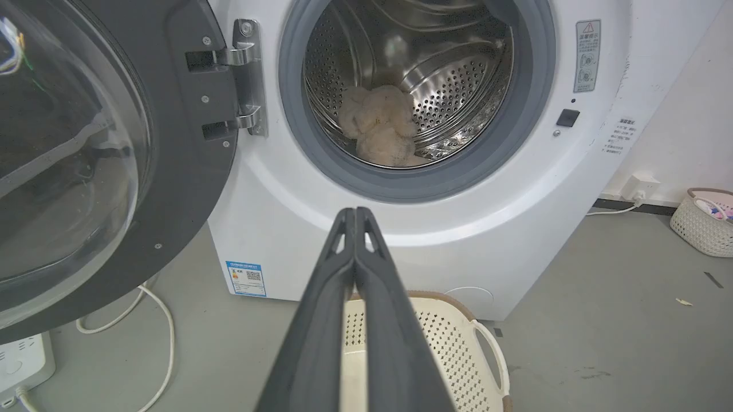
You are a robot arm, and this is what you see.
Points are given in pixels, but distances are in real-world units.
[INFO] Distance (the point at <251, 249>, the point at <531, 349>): 63 cm
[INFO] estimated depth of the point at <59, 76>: 17 cm
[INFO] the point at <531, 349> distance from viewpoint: 60 cm
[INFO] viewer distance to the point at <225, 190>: 43 cm
